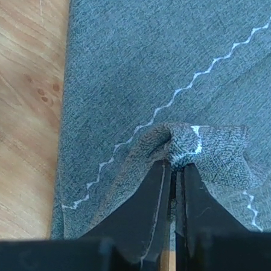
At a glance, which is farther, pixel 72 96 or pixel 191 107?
pixel 191 107

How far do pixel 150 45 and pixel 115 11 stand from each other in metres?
0.037

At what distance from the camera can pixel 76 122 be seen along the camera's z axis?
0.277 metres

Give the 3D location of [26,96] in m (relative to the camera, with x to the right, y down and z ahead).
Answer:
(-0.072, -0.026, 0.267)

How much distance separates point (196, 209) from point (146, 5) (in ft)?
0.779

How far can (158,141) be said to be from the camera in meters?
0.151

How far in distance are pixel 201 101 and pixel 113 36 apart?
0.089 meters

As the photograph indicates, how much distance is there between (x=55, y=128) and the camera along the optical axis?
275 millimetres

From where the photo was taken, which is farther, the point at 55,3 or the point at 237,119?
the point at 237,119

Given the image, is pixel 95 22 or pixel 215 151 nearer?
pixel 215 151

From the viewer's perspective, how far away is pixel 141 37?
299mm

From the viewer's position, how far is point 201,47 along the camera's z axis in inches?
12.54

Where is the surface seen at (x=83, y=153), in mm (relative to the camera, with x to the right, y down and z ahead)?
(-36, 12, 278)

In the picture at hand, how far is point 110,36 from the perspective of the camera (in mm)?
289

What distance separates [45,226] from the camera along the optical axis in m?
0.272

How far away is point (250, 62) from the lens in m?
0.336

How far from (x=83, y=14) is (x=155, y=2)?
0.061m

